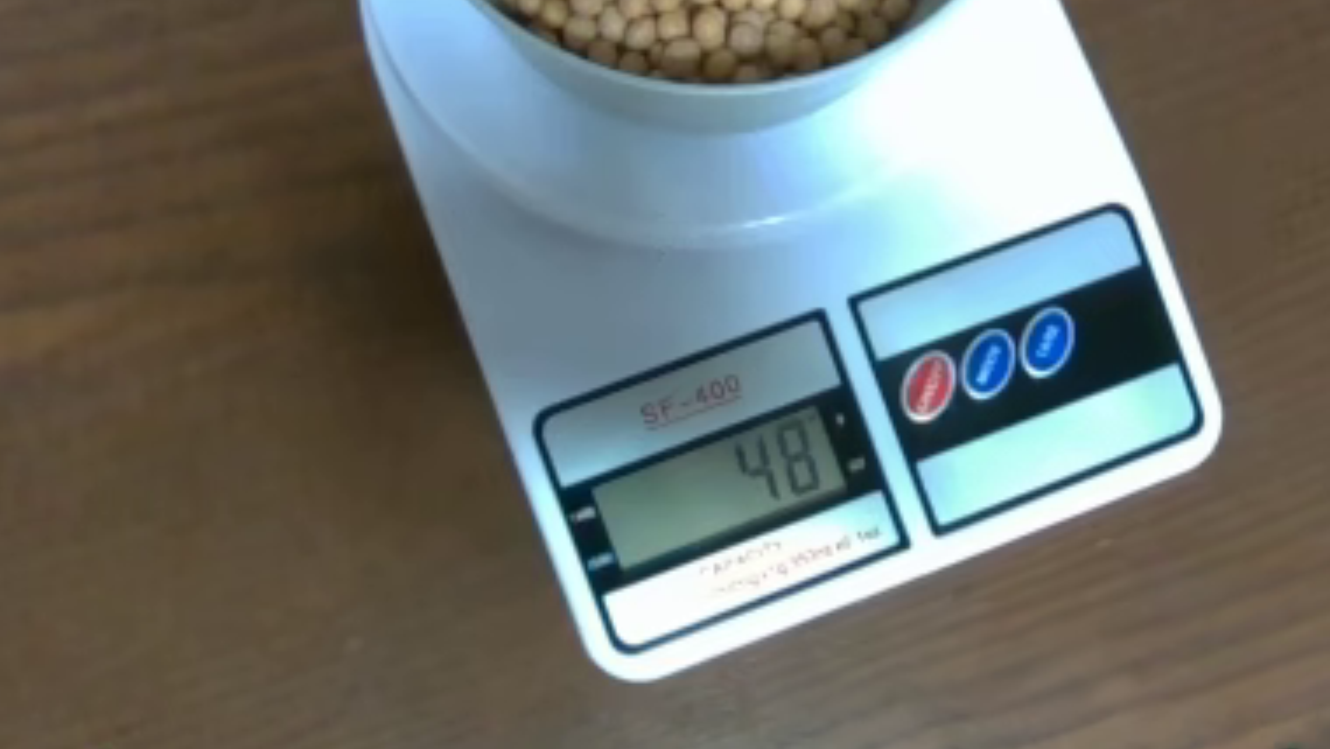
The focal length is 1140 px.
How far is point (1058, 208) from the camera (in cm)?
25.9
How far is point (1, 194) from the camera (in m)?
0.26
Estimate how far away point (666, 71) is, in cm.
22.2
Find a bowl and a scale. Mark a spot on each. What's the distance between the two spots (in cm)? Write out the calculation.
Bowl: pixel (694, 110), depth ≈ 20.1 cm
Scale: pixel (834, 341), depth ≈ 25.3 cm
Gap across the image ≈ 4.7 cm
Depth gap = 25.3 - 20.1 = 5.2 cm
Straight-line distance = √(gap across the image² + depth gap²) = √(4.7² + 5.2²) = 7.0 cm
